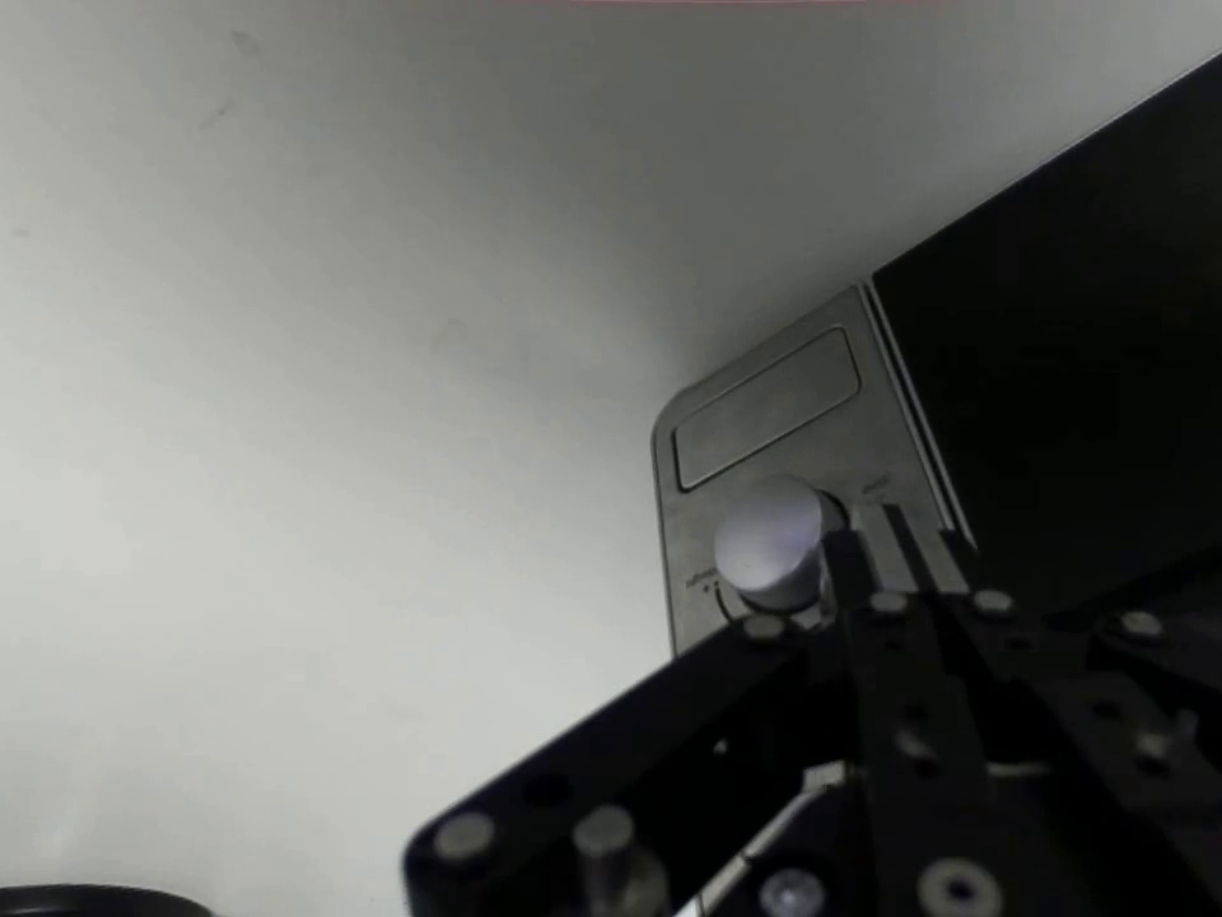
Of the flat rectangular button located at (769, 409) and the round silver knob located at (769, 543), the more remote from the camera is the flat rectangular button.
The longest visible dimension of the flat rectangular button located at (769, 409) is 6 cm.
